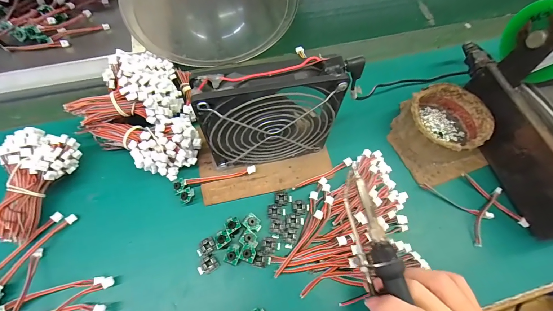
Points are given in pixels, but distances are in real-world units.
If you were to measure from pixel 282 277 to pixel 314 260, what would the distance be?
35 mm

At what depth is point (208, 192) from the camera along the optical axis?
27.6cm

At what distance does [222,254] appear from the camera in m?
0.247

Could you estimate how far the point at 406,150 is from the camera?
304 mm

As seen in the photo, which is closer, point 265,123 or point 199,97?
point 199,97

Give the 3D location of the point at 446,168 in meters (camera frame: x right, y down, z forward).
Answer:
(0.192, 0.015, 0.296)

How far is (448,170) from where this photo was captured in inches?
11.61

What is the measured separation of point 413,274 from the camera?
21.4 centimetres

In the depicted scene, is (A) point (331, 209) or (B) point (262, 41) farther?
(B) point (262, 41)

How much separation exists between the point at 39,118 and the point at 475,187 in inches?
20.02

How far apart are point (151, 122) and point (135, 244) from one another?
0.124 metres

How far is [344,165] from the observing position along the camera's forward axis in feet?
0.949

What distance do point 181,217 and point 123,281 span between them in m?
0.076

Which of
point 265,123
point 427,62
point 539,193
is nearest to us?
point 265,123

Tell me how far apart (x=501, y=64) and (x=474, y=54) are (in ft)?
0.132

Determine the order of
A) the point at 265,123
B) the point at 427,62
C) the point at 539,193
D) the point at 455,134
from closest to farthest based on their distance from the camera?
1. the point at 265,123
2. the point at 539,193
3. the point at 455,134
4. the point at 427,62

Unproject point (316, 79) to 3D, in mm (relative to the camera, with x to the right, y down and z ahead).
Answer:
(30, -58, 198)

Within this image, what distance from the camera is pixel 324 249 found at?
9.67 inches

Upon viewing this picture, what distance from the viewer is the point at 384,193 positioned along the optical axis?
275 millimetres

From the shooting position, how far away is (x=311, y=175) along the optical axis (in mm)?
289

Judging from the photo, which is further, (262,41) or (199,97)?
(262,41)

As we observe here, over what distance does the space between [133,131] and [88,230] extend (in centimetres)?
10.8

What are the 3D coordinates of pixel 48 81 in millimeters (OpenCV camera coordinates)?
(-299, -97, 342)
